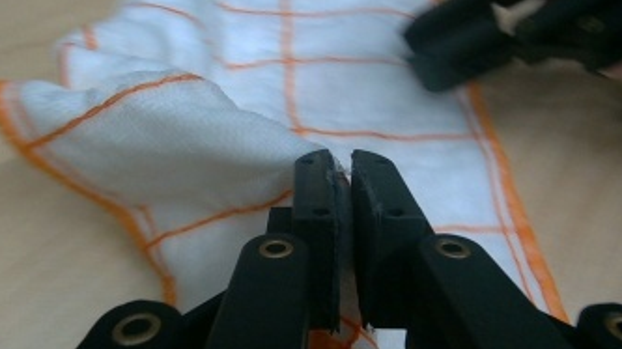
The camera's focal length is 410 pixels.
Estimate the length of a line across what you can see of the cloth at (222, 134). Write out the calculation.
Real size ≈ 19.5 cm
Edges: (2, 132), (493, 137)
Size in the image = √((493 − 2)² + (137 − 132)²) = 491 px
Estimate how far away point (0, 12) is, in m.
0.195
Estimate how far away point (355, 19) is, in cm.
22.9
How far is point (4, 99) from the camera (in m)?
0.116
